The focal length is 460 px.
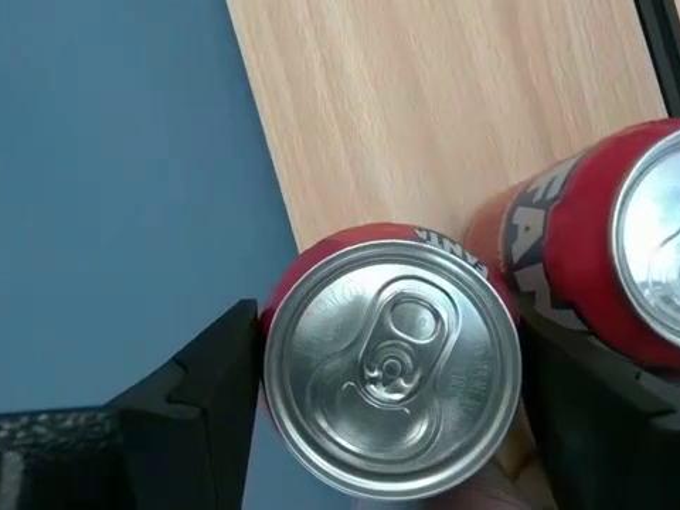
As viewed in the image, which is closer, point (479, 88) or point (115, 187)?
point (479, 88)

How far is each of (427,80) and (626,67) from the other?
11.0cm

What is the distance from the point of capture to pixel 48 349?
0.961 ft

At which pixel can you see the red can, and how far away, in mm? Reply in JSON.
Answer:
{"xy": [391, 371], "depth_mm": 91}

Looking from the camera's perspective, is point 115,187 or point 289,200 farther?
point 115,187

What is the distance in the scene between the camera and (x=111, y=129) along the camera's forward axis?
0.31m

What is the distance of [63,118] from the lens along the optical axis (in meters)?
0.31

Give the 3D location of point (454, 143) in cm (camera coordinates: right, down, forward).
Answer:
(6.2, -6.0, 24.9)

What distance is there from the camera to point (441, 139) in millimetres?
249

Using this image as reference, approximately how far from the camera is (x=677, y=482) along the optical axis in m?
0.06

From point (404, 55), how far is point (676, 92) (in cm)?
15.2

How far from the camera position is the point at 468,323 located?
9.2 cm

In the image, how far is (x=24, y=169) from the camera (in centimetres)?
30.5

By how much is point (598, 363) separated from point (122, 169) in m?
0.30

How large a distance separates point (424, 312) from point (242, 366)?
3.7 cm

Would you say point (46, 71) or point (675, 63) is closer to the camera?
point (675, 63)

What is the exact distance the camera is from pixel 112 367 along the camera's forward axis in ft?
0.95

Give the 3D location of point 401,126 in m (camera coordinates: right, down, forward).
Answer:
(0.034, -0.070, 0.252)
